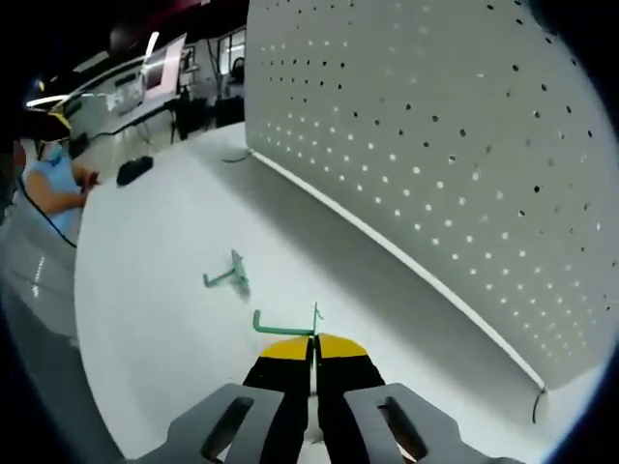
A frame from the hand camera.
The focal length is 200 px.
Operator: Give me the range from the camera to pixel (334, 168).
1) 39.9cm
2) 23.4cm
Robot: 2
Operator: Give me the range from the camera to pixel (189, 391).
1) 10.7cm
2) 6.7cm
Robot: 1
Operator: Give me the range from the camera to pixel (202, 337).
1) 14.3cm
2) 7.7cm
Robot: 1
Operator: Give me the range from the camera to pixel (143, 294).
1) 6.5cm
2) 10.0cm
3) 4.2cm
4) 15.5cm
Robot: 4
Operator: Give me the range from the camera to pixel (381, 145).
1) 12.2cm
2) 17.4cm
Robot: 2
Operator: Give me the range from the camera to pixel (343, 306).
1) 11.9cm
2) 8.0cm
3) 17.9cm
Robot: 3
